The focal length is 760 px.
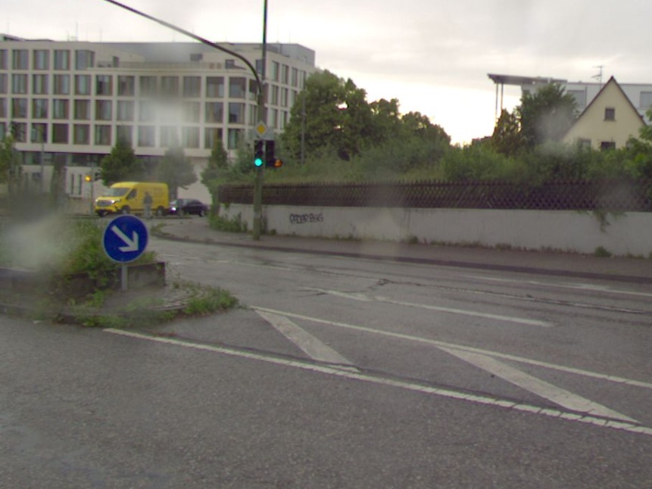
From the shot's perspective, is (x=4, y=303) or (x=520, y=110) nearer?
(x=4, y=303)

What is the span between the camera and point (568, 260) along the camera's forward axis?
16.1 m

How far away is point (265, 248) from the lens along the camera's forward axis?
73.6 feet

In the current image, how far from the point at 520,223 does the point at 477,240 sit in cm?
148

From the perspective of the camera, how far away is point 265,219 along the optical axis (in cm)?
2693

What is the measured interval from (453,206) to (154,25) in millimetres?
9476

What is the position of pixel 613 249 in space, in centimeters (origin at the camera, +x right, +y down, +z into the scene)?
(617, 14, 1556)

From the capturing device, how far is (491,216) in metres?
18.3

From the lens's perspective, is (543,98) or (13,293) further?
(543,98)

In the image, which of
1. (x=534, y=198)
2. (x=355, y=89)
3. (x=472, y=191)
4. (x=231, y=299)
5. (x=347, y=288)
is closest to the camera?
(x=231, y=299)

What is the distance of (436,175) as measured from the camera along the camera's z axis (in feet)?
76.6

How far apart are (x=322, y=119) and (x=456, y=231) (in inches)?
1538

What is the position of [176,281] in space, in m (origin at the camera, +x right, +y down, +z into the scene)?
(-1.92, 0.45, 10.58)

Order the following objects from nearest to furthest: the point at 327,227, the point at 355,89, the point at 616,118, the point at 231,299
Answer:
1. the point at 231,299
2. the point at 327,227
3. the point at 616,118
4. the point at 355,89

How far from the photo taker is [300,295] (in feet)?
37.1

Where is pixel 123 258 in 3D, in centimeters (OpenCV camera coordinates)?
(-246, 15, 1007)

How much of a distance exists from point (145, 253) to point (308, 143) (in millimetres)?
48640

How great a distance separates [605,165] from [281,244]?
11576mm

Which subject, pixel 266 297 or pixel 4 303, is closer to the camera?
pixel 4 303

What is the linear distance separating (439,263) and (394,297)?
5.46m

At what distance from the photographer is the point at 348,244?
22649 millimetres

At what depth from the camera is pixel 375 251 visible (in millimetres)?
19650

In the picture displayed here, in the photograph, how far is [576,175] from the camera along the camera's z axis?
1727cm
